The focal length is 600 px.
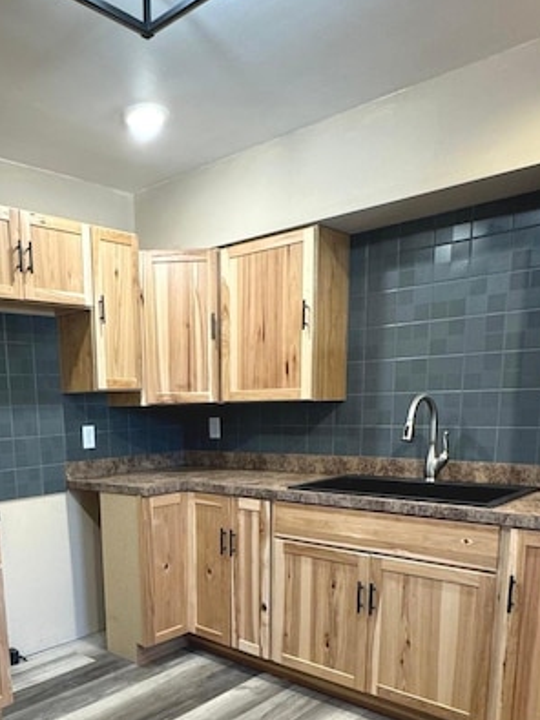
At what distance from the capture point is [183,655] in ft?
9.61

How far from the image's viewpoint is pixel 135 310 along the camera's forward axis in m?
3.21

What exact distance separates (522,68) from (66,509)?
264 cm

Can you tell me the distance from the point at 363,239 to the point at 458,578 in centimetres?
171

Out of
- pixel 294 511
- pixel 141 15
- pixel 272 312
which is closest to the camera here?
pixel 141 15

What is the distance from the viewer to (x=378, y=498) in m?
2.44

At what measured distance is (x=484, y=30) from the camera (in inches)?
97.5

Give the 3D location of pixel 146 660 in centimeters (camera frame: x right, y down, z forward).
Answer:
(-62, 155, 277)

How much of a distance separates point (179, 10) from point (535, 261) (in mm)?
1668

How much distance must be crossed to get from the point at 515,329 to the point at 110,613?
7.53 ft

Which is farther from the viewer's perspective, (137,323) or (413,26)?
(137,323)

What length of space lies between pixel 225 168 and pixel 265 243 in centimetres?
47

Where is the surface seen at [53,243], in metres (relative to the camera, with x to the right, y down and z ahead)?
(-1.00, -0.50, 2.83)

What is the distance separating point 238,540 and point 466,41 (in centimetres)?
203

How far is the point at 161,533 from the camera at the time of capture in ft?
9.36

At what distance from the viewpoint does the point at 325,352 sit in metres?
3.06

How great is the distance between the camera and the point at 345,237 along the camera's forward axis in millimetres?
3278

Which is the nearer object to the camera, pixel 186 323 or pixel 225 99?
pixel 225 99

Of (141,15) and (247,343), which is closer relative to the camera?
(141,15)

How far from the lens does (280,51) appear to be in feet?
8.03

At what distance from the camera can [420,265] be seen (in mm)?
3082

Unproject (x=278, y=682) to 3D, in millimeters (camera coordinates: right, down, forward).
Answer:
(55, 1536, 2631)

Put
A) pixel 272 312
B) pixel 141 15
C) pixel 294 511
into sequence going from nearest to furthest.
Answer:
1. pixel 141 15
2. pixel 294 511
3. pixel 272 312
